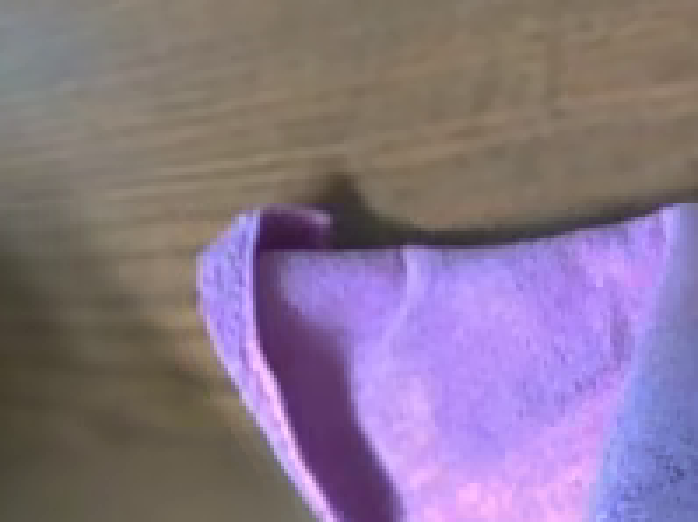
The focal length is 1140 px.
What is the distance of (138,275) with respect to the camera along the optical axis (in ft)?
1.335

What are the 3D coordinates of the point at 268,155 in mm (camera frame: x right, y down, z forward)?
(-24, -33, 385)

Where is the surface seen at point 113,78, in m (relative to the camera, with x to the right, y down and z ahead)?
(-0.079, -0.063, 0.429)

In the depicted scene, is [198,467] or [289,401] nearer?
[289,401]

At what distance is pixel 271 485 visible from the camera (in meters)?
0.362

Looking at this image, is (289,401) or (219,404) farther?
(219,404)

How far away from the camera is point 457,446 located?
12.64 inches

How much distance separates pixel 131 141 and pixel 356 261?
11.0 cm

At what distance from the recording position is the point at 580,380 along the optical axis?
304 mm

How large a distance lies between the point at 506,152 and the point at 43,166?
185 mm

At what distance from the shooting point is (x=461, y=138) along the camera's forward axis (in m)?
0.346

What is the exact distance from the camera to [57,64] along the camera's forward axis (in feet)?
1.461

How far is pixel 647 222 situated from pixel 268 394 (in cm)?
12.4

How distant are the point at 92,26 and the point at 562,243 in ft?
0.683

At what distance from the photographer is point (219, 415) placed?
14.88 inches

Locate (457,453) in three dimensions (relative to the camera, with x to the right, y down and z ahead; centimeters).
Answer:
(3.1, 5.5, 32.1)

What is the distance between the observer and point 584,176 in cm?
32.2

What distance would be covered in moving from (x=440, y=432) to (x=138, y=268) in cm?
13.5

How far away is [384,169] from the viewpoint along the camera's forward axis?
1.179 feet

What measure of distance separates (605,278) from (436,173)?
0.068 meters

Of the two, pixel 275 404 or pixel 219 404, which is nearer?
pixel 275 404
